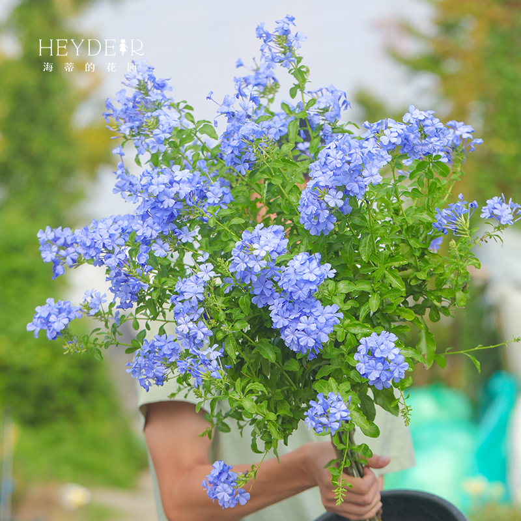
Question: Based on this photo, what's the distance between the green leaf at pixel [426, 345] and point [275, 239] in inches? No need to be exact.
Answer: 10 inches.

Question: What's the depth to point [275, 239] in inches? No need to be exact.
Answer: 37 inches.

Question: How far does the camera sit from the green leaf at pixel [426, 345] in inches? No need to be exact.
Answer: 42 inches.

